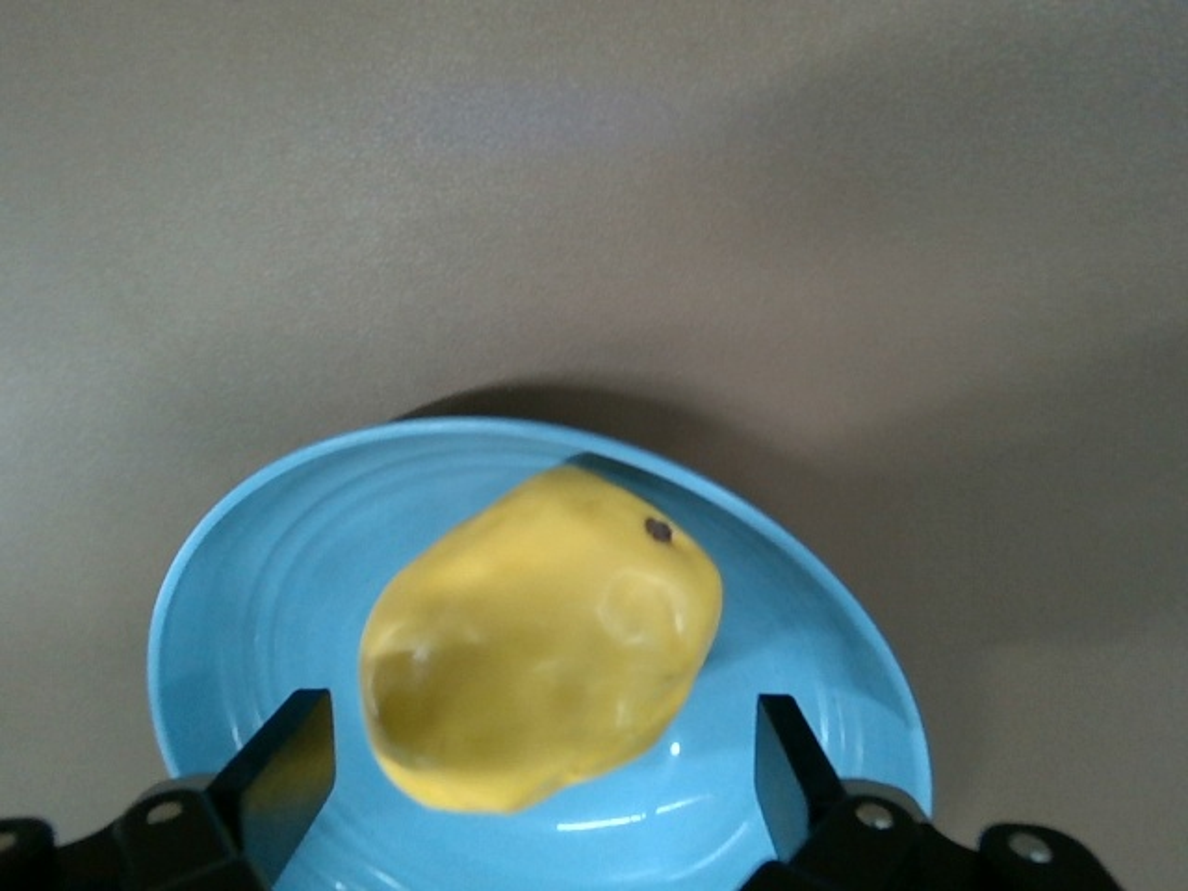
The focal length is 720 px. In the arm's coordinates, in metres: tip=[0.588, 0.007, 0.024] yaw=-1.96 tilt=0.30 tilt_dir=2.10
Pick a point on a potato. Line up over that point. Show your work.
Potato: pixel (541, 650)
Going straight down, the gripper lands at: (551, 709)
Gap right in the picture ≈ 0.005 m
Gap up in the picture ≈ 0.032 m
Picture right, in the arm's axes = (cos(yaw), sin(yaw)) = (cos(-1.96), sin(-1.96)) = (-0.379, -0.925)
Picture up, in the arm's axes = (-sin(yaw), cos(yaw)) = (0.925, -0.379)
Move = gap right · picture right + gap up · picture up = 0.005 · (-0.379, -0.925) + 0.032 · (0.925, -0.379) = (0.028, -0.017) m
Target = tip + move = (0.588, 0.007) + (0.028, -0.017) = (0.616, -0.010) m
Distance to move = √(0.028² + (-0.017)²) = 0.033 m
Lined up already (within 0.02 m)? 0.033 ≥ 0.02, so no
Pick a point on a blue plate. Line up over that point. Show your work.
Blue plate: pixel (244, 594)
Going straight down, the gripper lands at: (551, 709)
Gap right in the picture ≈ -0.084 m
Gap up in the picture ≈ 0.013 m
Picture right, in the arm's axes = (cos(yaw), sin(yaw)) = (cos(-1.96), sin(-1.96)) = (-0.379, -0.925)
Picture up, in the arm's axes = (-sin(yaw), cos(yaw)) = (0.925, -0.379)
Move = gap right · picture right + gap up · picture up = -0.084 · (-0.379, -0.925) + 0.013 · (0.925, -0.379) = (0.044, 0.073) m
Target = tip + move = (0.588, 0.007) + (0.044, 0.073) = (0.632, 0.080) m
Distance to move = √(0.044² + 0.073²) = 0.085 m
Lined up already (within 0.02 m)? 0.085 ≥ 0.02, so no
